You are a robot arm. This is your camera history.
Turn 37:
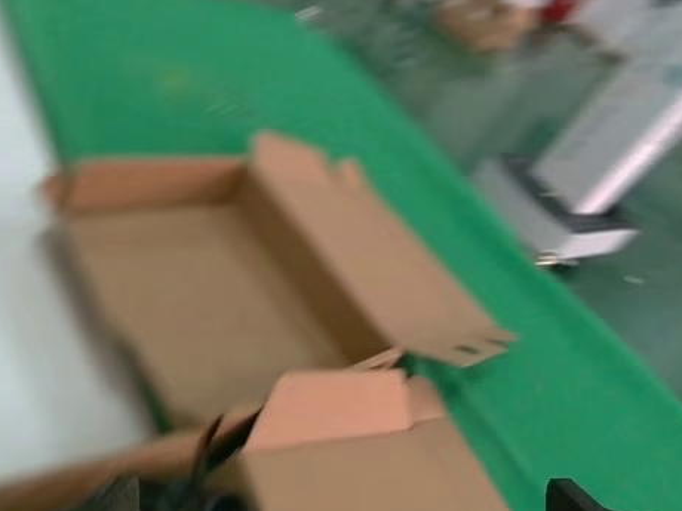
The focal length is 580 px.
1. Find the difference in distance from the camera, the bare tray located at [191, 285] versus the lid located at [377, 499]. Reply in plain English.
In this image, the bare tray located at [191, 285] is behind the lid located at [377, 499] by roughly 72 millimetres.
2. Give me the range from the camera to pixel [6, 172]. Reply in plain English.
Pixel [6, 172] sits 479 millimetres from the camera.
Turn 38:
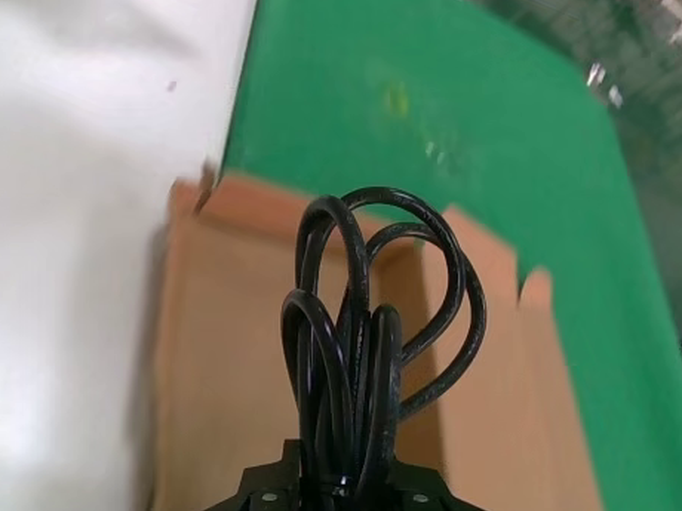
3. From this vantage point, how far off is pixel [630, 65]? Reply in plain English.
The camera sees pixel [630, 65] at a depth of 3692 millimetres.
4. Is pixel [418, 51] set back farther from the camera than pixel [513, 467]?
yep
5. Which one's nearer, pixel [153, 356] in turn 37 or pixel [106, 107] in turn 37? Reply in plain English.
Depth-wise, of pixel [153, 356] in turn 37 and pixel [106, 107] in turn 37, the nearer is pixel [153, 356] in turn 37.
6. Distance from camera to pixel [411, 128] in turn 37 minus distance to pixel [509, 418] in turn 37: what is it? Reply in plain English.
Relative to the camera, pixel [411, 128] in turn 37 is deeper than pixel [509, 418] in turn 37 by 399 millimetres.
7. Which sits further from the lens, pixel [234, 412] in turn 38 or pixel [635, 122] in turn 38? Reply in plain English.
When pixel [635, 122] in turn 38 and pixel [234, 412] in turn 38 are compared by camera distance, the farther is pixel [635, 122] in turn 38.
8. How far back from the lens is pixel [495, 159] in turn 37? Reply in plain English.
Along the camera's viewing axis, pixel [495, 159] in turn 37 is 2539 millimetres out.
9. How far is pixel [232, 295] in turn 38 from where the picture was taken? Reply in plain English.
The z-distance from the camera to pixel [232, 295] in turn 38 is 420 millimetres.
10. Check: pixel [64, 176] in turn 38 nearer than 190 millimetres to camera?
nope
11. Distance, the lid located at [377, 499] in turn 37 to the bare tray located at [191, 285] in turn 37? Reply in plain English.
Going straight from the lid located at [377, 499] in turn 37 to the bare tray located at [191, 285] in turn 37 covers 222 millimetres.
